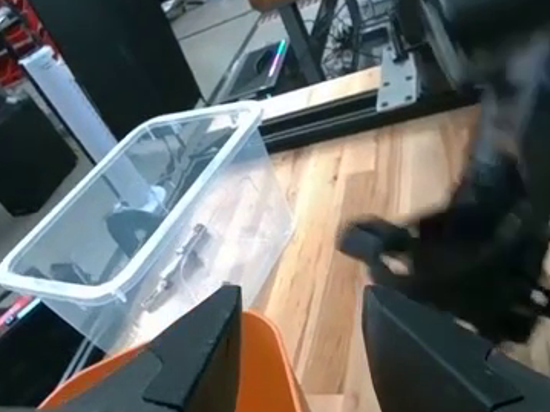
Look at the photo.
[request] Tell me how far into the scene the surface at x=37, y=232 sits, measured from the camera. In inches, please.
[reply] The camera is 18.2 inches from the surface at x=37, y=232.
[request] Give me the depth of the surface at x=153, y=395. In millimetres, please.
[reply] The depth is 58 millimetres.
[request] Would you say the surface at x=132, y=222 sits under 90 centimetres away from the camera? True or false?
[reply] true
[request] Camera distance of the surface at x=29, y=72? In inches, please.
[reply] Its depth is about 91.0 inches.
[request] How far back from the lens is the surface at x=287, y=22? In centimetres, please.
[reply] It's 169.3 centimetres away.
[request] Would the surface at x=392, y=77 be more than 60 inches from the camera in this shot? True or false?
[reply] false
